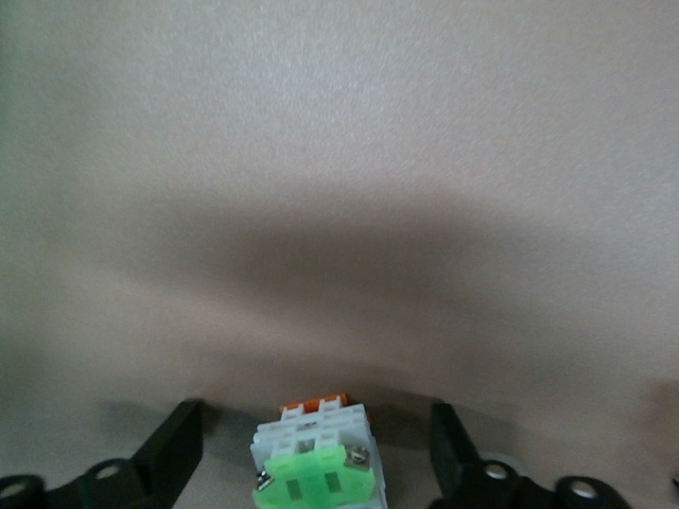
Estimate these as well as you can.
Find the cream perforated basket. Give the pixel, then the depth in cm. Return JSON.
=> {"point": null, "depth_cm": null}
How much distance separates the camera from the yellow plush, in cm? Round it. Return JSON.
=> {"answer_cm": null}
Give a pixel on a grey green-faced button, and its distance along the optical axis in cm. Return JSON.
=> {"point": [317, 476], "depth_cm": 12}
